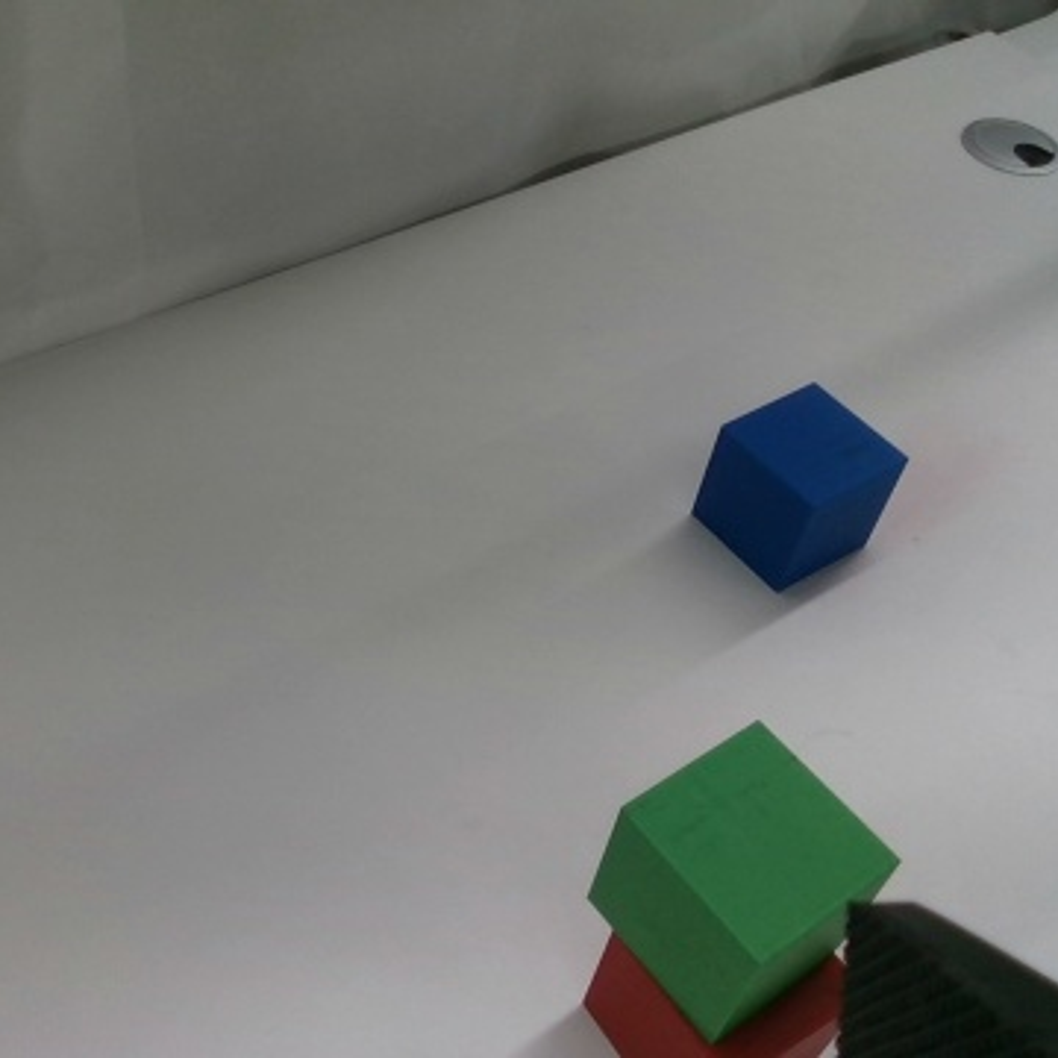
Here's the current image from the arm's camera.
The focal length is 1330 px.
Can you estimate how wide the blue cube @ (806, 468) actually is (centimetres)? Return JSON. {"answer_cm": 6.6}
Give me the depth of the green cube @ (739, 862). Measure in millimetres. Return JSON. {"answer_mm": 289}
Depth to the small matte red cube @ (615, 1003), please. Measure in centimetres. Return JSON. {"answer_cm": 34.8}
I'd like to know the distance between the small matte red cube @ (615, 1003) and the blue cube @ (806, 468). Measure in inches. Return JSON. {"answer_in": 7.7}
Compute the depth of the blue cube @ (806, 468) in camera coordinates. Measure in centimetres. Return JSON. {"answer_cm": 45.1}
